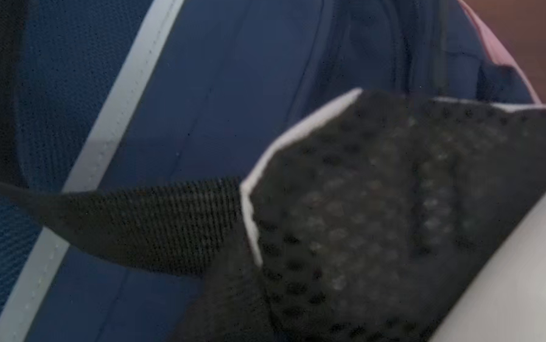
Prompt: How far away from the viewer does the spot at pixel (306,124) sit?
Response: 0.100 meters

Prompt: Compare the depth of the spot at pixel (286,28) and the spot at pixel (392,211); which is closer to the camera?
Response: The spot at pixel (392,211)

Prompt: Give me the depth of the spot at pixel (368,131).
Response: 0.100 meters

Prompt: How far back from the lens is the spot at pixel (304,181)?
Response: 0.094 meters

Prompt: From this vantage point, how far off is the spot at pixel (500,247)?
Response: 0.099 meters

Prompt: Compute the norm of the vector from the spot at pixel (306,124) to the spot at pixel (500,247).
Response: 0.055 meters

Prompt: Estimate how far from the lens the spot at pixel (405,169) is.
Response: 0.100 meters

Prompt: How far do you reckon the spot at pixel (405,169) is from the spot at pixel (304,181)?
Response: 0.026 meters

